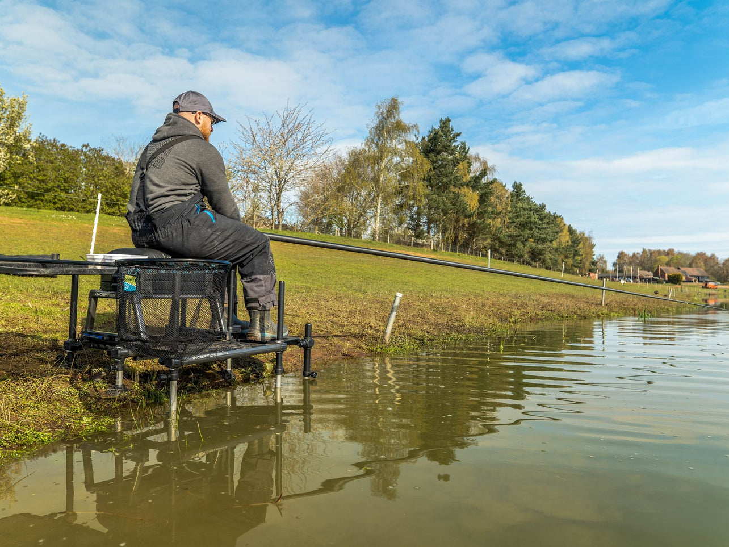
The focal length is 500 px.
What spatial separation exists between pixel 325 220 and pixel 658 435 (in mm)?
39794

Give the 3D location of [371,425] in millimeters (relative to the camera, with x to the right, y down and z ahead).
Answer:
(48, 1111, 3666)

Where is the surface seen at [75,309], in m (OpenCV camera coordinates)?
(-2.47, 0.31, 4.29)

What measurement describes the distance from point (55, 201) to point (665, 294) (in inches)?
1671

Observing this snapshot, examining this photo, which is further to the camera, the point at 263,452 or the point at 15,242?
the point at 15,242

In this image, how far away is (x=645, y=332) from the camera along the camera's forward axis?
470 inches

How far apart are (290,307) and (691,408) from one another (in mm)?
6977

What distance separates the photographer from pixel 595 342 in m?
9.63

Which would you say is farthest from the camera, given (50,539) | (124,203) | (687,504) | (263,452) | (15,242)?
(124,203)

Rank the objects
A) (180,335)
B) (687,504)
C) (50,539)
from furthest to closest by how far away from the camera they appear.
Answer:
(180,335) → (687,504) → (50,539)

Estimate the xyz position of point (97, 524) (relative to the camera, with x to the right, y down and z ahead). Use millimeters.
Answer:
(-1178, 1106, 2212)

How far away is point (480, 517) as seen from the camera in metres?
2.30

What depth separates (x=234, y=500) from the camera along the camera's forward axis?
8.00ft

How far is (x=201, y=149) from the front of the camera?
3794mm

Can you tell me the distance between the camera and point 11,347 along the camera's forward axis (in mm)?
4846

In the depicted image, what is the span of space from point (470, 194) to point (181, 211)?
52.7 m

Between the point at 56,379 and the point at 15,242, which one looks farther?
the point at 15,242

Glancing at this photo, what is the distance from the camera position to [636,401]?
4666 millimetres

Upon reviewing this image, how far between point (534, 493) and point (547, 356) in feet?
17.3

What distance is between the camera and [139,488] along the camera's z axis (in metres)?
2.56

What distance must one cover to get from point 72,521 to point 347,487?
4.14 feet

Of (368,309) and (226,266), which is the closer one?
(226,266)

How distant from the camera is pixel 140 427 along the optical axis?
3530 mm
